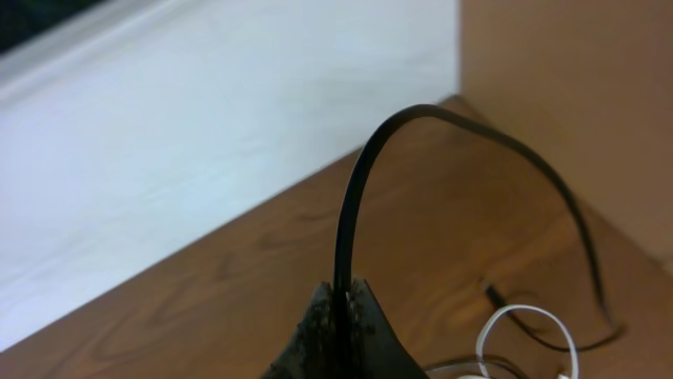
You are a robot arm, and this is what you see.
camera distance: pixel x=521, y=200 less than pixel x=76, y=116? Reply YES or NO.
NO

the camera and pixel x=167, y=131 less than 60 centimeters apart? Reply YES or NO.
YES

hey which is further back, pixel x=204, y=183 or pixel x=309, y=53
pixel x=204, y=183

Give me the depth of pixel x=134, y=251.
approx. 58.9 centimeters

